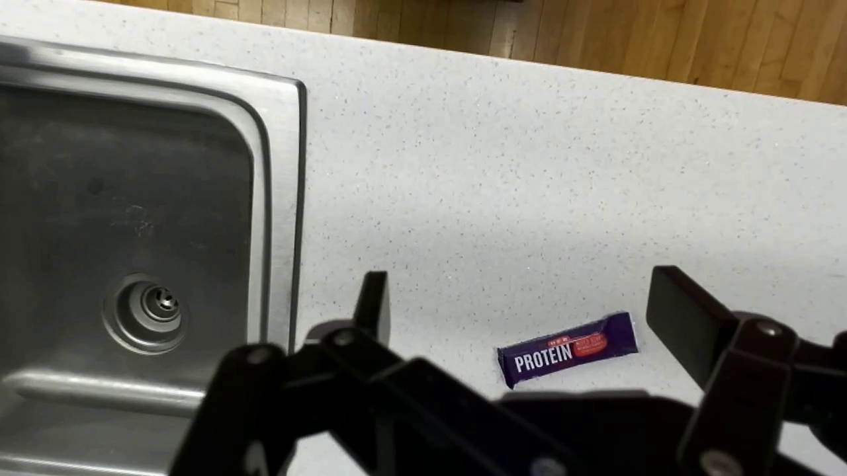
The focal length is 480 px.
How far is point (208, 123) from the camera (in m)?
0.559
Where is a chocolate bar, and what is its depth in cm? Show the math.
Pixel: (598, 341)
Endpoints: (501, 368), (633, 330)
Size in the image = √((633 − 501)² + (368 − 330)²) = 137 px
Actual size ≈ 13.8 cm
Depth = focal length × actual size / size in the image = 480 × 13.8 / 137 = 48.4 cm
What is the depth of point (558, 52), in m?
1.248
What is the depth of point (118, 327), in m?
0.654
